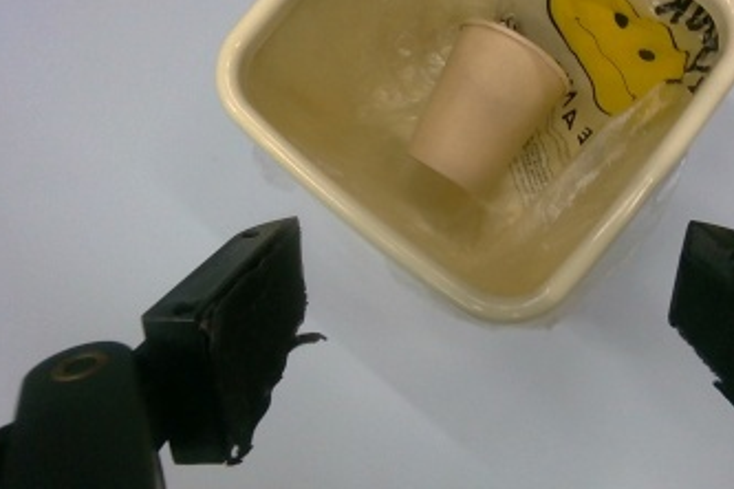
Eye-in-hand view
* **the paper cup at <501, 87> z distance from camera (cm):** 25.2
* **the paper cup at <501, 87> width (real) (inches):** 2.3
